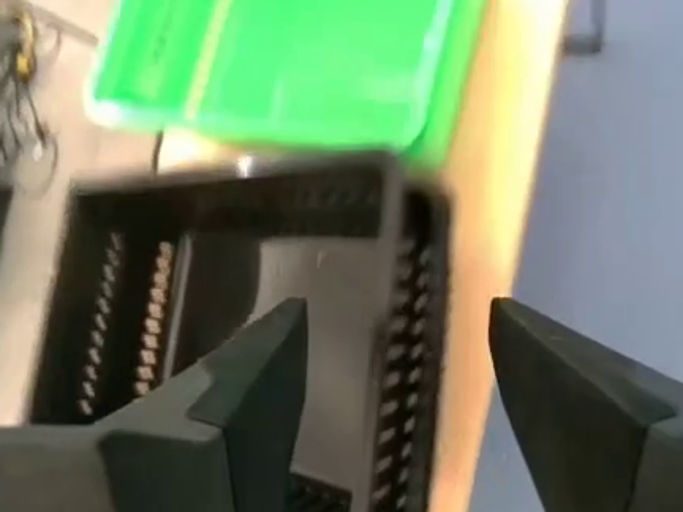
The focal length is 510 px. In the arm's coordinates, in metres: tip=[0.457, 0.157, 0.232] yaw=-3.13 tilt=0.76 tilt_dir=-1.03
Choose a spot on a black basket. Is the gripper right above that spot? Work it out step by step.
Black basket: at (195, 247)
Going straight down, the gripper lands at: (538, 364)
Offset right in the image ≈ -0.130 m
Offset up in the image ≈ 0.052 m
Image right, in the arm's axes = (cos(yaw), sin(yaw)) = (cos(-3.13), sin(-3.13)) = (-1.000, -0.012)
Image up, in the arm's axes = (-sin(yaw), cos(yaw)) = (0.012, -1.000)
Move = offset right × image right + offset up × image up = -0.130 × (-1.000, -0.012) + 0.052 × (0.012, -1.000) = (0.131, -0.050) m
New position = tip + move = (0.457, 0.157) + (0.131, -0.050) = (0.588, 0.107) m
Distance to move = √(0.131² + (-0.050)²) = 0.140 m
Lined up (within 0.02 m)? 0.140 ≥ 0.02, so no
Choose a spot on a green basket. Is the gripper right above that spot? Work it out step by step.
Green basket: at (286, 48)
Going straight down, the gripper lands at: (538, 364)
Offset right in the image ≈ -0.083 m
Offset up in the image ≈ 0.147 m
Image right, in the arm's axes = (cos(yaw), sin(yaw)) = (cos(-3.13), sin(-3.13)) = (-1.000, -0.012)
Image up, in the arm's axes = (-sin(yaw), cos(yaw)) = (0.012, -1.000)
Move = offset right × image right + offset up × image up = -0.083 × (-1.000, -0.012) + 0.147 × (0.012, -1.000) = (0.085, -0.146) m
New position = tip + move = (0.457, 0.157) + (0.085, -0.146) = (0.542, 0.011) m
Distance to move = √(0.085² + (-0.146)²) = 0.169 m
Lined up (within 0.02 m)? 0.169 ≥ 0.02, so no
